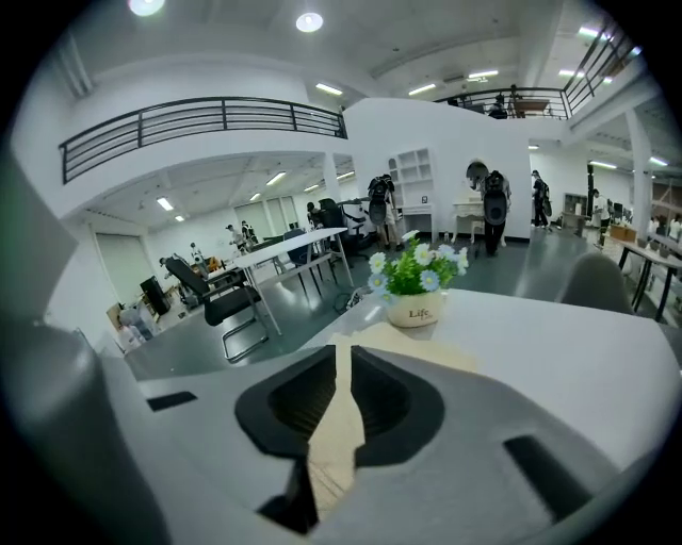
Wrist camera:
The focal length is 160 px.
the flower pot seen at (415, 310) camera depth (inches)	12
the flower pot seen at (415, 310) length estimate (inches)	5
